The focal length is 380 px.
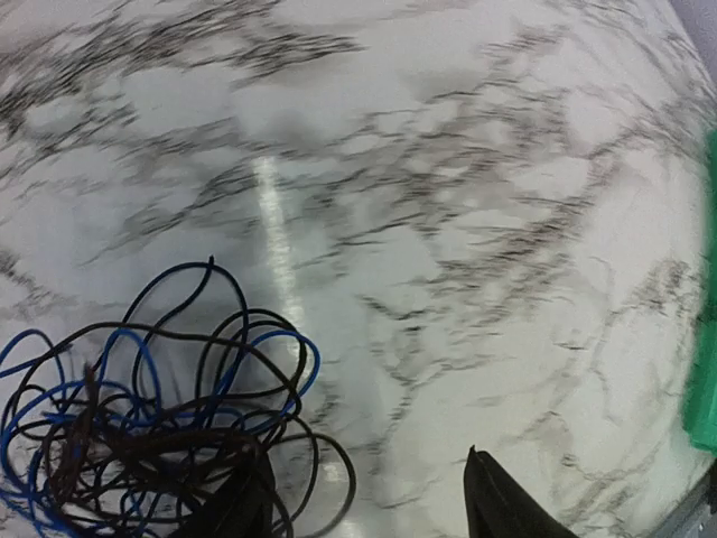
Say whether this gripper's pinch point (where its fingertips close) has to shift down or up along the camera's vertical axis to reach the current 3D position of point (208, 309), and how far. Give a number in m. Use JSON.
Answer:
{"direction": "up", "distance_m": 0.040}

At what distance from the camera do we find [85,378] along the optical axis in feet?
0.416

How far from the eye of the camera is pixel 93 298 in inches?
5.19

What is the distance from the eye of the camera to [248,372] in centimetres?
14.7

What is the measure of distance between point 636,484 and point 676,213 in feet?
0.726

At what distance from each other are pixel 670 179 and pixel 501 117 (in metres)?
0.193

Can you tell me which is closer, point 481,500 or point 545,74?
point 481,500

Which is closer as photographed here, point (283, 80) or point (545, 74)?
point (283, 80)

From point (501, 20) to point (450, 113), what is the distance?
107 millimetres

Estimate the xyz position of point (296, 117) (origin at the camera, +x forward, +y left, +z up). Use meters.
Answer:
(0.165, 0.032, 0.075)

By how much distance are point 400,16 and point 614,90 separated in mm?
191

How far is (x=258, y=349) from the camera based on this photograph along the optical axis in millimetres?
149

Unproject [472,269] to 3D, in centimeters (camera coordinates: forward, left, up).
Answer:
(17.9, -5.2, 0.3)

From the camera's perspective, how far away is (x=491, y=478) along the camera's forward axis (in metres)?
0.074

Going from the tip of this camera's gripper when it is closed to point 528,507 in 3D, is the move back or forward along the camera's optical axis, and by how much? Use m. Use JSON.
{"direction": "back", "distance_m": 0.031}

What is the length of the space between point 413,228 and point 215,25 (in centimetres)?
15.0

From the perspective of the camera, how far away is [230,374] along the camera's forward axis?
14.5 cm

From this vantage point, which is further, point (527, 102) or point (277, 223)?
point (527, 102)

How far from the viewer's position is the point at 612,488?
19.4 cm

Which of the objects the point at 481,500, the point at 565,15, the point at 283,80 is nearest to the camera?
the point at 481,500

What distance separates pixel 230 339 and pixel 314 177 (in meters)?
0.079

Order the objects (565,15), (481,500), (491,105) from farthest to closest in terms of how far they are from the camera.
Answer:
(565,15) → (491,105) → (481,500)

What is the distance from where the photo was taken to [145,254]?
140 millimetres

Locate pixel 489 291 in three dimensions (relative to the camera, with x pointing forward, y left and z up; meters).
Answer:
(0.181, -0.061, -0.008)

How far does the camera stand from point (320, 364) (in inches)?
6.11

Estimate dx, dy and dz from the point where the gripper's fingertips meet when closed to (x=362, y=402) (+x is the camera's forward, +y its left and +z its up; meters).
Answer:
(0.065, 0.002, -0.001)

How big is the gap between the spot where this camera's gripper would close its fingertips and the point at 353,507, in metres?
0.078
